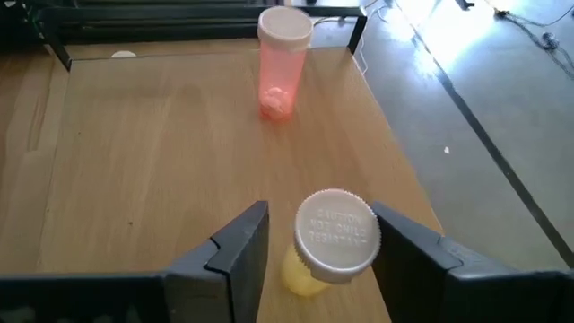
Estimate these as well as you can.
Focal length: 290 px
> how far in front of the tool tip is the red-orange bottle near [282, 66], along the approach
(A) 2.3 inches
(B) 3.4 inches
A
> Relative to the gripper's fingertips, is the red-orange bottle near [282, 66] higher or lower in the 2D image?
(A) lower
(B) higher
B
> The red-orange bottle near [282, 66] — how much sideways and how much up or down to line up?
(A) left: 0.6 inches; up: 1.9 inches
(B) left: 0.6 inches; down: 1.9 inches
A
